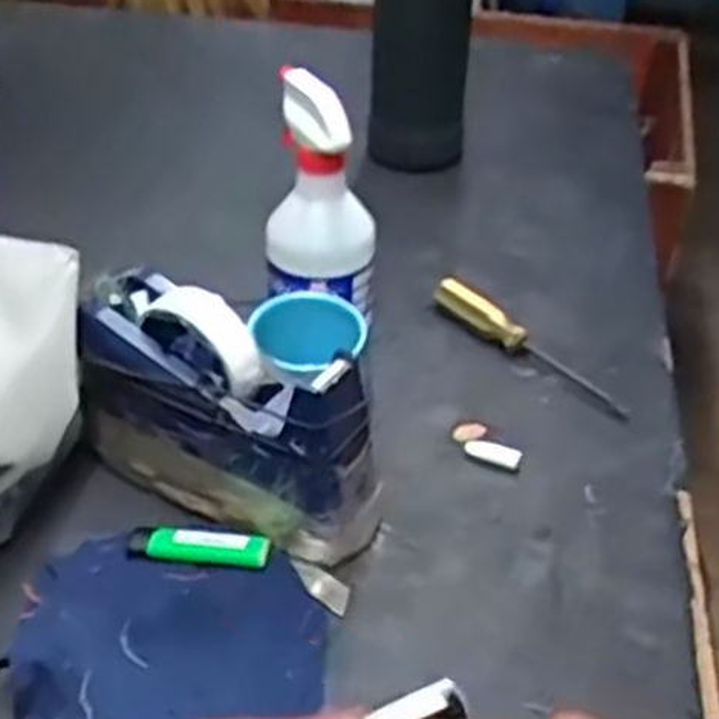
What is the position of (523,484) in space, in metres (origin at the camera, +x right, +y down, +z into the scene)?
(0.104, 0.079, 0.659)

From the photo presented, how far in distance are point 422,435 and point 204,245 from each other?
0.35m

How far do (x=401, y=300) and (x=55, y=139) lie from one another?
0.52m

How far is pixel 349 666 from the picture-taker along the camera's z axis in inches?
21.47

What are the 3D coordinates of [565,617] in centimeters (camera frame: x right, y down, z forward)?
(11.5, 14.4, 58.4)

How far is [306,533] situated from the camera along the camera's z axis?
0.59 meters

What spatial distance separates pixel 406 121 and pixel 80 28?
0.56 m

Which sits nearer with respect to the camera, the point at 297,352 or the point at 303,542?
the point at 303,542

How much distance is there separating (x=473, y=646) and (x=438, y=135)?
0.59 meters

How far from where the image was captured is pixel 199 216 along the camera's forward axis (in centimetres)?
94.3

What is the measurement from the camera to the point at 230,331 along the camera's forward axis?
59.8 cm

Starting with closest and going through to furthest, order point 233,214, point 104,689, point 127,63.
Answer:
point 104,689
point 233,214
point 127,63

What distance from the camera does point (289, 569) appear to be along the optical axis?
600 millimetres

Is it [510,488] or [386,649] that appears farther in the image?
[510,488]

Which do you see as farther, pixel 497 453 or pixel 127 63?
pixel 127 63

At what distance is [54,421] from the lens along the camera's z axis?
57.6cm

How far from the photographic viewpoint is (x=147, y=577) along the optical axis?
58.3 centimetres

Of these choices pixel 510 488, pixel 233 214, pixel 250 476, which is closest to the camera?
pixel 250 476

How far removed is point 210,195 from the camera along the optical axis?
0.93 m

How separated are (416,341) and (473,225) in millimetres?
192

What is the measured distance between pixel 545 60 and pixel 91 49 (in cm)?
54.6

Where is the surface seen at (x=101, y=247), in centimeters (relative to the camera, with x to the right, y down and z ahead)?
(-25.3, -11.0, 101.5)

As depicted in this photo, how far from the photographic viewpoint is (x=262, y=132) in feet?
2.95
